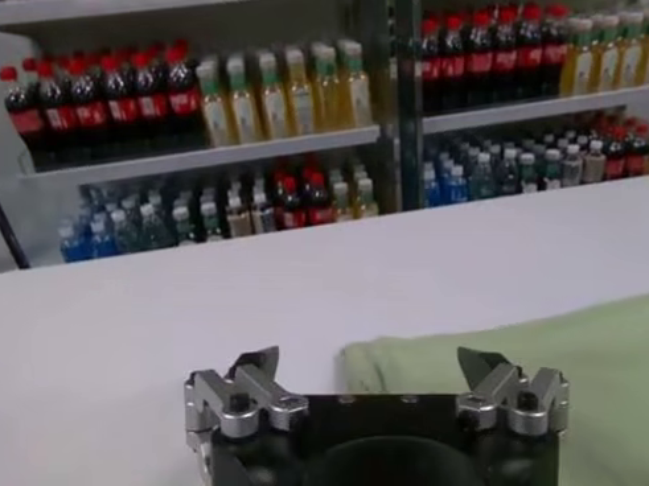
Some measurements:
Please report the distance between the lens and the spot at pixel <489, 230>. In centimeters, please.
41.8 cm
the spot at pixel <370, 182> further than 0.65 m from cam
yes
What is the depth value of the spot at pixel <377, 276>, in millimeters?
370 mm
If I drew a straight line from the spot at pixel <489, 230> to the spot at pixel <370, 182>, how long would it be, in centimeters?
81.2 cm
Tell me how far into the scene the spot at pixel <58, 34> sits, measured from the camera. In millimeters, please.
1239 mm
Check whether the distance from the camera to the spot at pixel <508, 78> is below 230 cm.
yes
